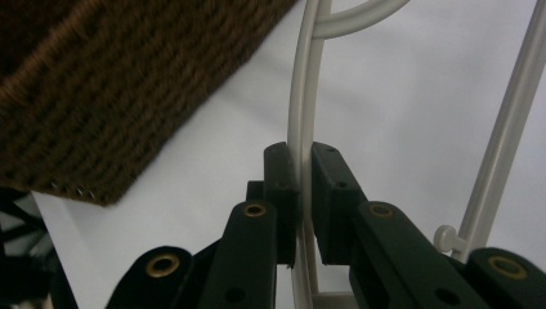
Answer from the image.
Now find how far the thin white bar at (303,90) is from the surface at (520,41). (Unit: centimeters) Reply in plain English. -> The vector from the surface at (520,41) to the thin white bar at (303,90) has a length of 18.4 centimeters.
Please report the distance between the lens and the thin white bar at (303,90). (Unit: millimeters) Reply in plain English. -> The camera is separated from the thin white bar at (303,90) by 87 millimeters.
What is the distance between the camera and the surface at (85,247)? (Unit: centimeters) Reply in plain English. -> In camera coordinates, the surface at (85,247) has a depth of 25.8 centimeters.
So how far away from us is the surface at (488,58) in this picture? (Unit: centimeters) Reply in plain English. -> In camera coordinates, the surface at (488,58) has a depth of 18.3 centimeters.
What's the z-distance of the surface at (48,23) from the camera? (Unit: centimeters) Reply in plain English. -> The surface at (48,23) has a depth from the camera of 34.7 centimeters.
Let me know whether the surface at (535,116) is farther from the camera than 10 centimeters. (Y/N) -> Y
